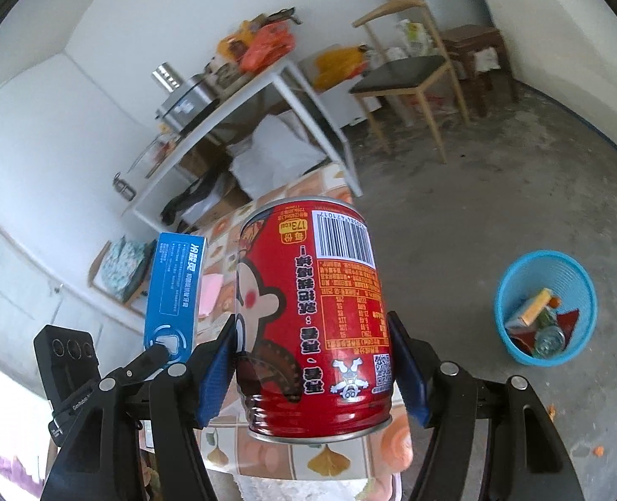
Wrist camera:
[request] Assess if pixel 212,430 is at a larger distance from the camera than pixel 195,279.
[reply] yes
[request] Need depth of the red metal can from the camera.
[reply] roughly 7.8cm
